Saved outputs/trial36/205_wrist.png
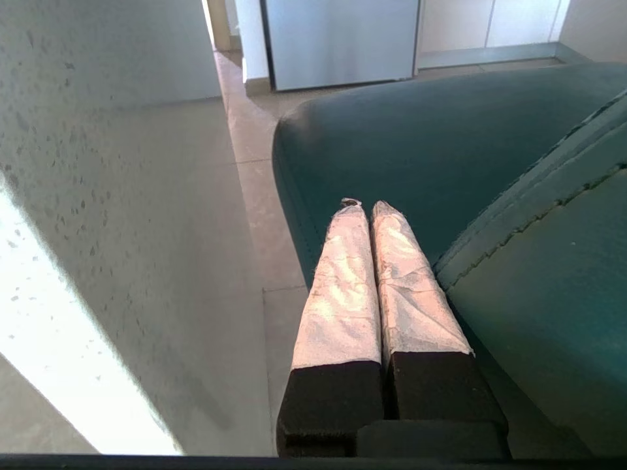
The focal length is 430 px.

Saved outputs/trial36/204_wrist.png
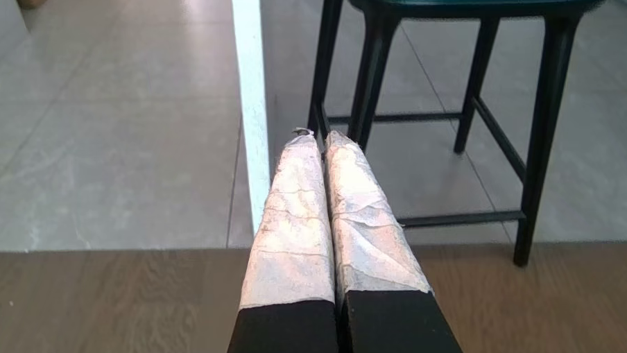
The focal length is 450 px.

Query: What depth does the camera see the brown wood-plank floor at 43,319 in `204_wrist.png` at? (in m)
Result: 0.82 metres
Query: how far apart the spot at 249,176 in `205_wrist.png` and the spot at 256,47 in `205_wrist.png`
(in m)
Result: 0.66 metres
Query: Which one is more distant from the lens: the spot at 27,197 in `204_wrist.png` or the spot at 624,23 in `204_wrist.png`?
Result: the spot at 624,23 in `204_wrist.png`
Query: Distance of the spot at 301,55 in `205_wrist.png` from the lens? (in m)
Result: 1.80 metres
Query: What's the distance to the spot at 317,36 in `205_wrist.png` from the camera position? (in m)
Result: 1.76 metres
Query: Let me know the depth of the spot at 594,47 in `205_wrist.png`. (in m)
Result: 1.66 metres
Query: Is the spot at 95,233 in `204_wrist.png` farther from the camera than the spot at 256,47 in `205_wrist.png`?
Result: no
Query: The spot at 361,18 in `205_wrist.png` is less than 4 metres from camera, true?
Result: yes
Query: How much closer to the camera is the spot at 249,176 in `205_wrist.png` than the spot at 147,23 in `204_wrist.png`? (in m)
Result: 0.44 metres
